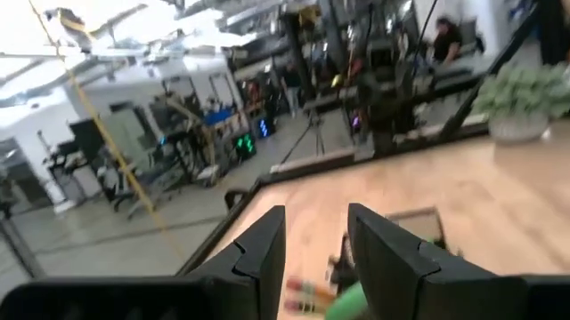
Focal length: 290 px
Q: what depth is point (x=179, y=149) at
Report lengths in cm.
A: Close to 455.1 centimetres.
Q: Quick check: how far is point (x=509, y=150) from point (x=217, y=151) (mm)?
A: Roughly 4592 millimetres in a straight line.
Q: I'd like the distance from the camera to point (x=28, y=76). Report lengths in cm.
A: 450.3 centimetres or so.
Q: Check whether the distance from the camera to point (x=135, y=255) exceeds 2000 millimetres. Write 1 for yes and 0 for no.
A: 1
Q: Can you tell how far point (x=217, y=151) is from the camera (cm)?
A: Roughly 485.3 centimetres from the viewpoint.
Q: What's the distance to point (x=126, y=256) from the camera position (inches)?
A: Roughly 114.4 inches from the viewpoint.
